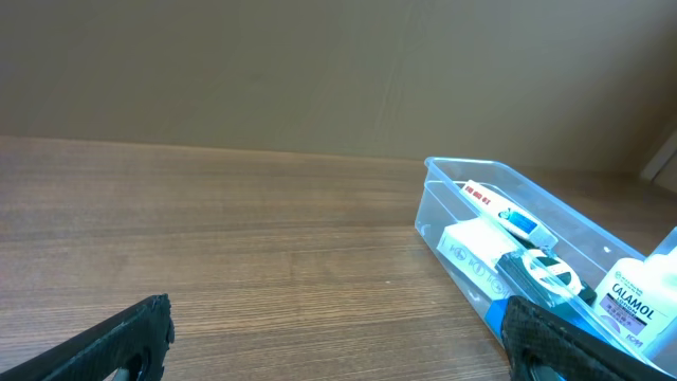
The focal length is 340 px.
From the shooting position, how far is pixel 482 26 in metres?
0.584

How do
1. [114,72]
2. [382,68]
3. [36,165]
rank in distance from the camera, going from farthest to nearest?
[382,68] > [114,72] > [36,165]

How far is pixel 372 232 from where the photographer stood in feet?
1.486

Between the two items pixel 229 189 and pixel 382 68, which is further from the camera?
pixel 382 68

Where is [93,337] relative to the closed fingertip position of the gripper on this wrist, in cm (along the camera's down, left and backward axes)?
(-0.4, 4.8, 2.7)

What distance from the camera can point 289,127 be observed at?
603 millimetres

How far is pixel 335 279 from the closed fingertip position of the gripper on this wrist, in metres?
0.275

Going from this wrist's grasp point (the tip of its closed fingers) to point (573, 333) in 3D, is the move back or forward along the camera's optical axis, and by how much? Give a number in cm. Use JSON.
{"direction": "back", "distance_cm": 2.6}

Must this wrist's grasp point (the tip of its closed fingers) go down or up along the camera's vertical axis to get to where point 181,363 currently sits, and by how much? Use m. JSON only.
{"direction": "down", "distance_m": 0.096}

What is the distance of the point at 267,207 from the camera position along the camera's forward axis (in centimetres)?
46.0

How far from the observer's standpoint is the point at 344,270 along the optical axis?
379mm

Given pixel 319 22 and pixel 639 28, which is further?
pixel 639 28

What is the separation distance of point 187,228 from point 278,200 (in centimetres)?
12.8

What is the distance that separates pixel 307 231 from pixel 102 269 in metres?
0.215

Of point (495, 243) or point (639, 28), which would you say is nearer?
point (495, 243)

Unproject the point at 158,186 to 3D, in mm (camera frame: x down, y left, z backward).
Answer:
(-6, 241, -457)

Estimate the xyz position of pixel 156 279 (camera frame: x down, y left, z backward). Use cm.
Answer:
(8.3, 17.2, -32.2)

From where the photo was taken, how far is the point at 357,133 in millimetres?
641

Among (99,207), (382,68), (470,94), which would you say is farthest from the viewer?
(470,94)

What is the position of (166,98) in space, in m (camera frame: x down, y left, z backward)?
(-0.144, 0.267, -0.530)

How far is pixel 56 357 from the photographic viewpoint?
0.202ft

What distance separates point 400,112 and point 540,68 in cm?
28.7

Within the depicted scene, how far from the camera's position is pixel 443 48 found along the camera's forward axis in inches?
23.19

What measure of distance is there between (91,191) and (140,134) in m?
0.155

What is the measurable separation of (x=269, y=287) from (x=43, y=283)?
19.4cm

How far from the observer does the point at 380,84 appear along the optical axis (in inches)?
23.57

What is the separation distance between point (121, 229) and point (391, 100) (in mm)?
464
